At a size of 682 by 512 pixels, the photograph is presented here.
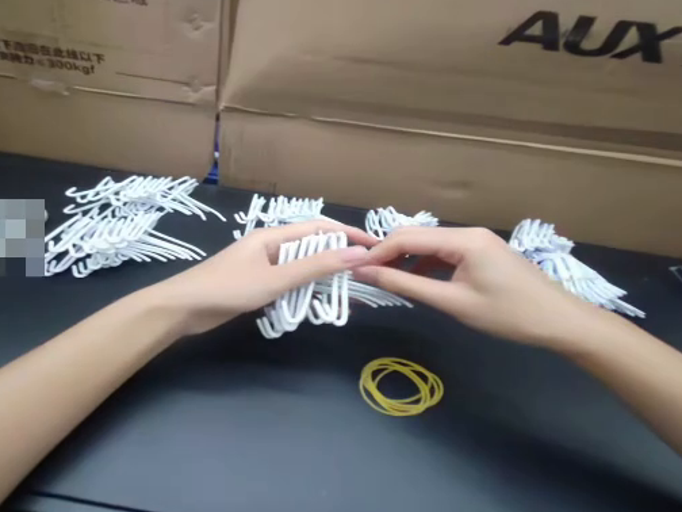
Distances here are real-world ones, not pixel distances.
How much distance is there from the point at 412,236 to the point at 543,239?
0.257 meters

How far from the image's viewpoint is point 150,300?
0.223 meters

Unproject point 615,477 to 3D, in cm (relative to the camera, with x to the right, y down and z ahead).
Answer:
(17.8, 19.2, 32.4)

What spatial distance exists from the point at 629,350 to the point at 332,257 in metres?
0.150

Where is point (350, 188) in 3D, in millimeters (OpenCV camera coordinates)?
(9, -104, 489)

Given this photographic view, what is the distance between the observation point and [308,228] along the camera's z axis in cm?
27.1

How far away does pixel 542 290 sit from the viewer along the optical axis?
0.735ft

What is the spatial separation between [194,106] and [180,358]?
328 millimetres

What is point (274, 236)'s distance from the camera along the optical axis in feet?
0.865

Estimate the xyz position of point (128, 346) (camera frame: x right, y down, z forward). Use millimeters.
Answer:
(-113, 64, 220)

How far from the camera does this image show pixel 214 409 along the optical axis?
276 millimetres

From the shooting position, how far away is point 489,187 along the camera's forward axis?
49.8 centimetres

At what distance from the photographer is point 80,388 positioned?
0.670 ft

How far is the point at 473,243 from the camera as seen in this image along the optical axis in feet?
0.767

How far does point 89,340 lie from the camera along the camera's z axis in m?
0.209
